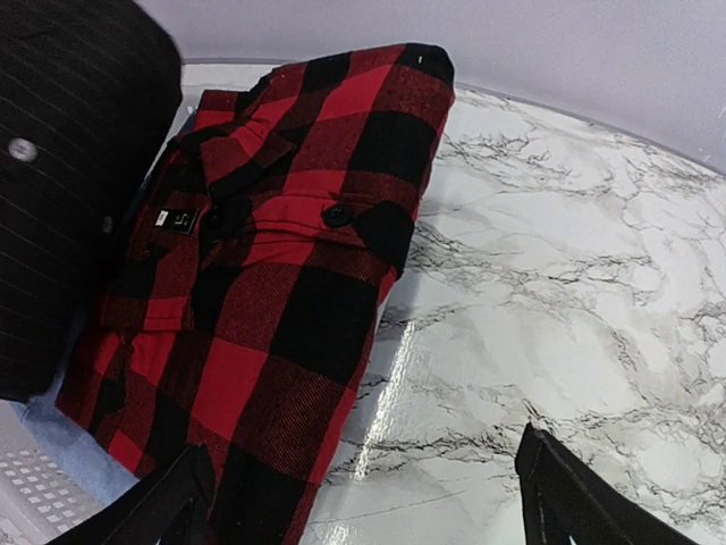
Operator: my fingertips and the shirt at x=228, y=343: how far apart?
a) 6 cm
b) 14 cm
c) 20 cm
d) 9 cm
Robot: d) 9 cm
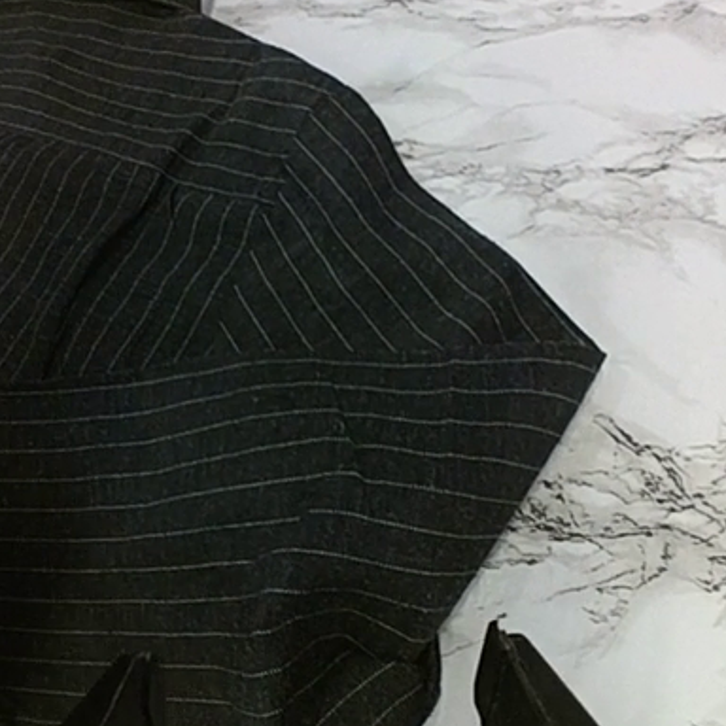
Operator: my fingertips and the pinstriped cloth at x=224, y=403: how far apart?
a) 14 cm
b) 7 cm
c) 31 cm
d) 65 cm
Robot: a) 14 cm
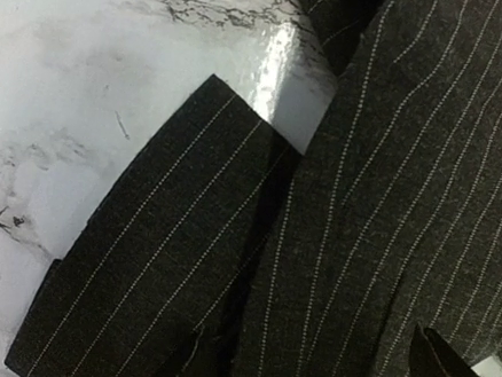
Operator: my fingertips and the pinstriped cloth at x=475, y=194: how far apart?
a) 4 cm
b) 8 cm
Robot: b) 8 cm
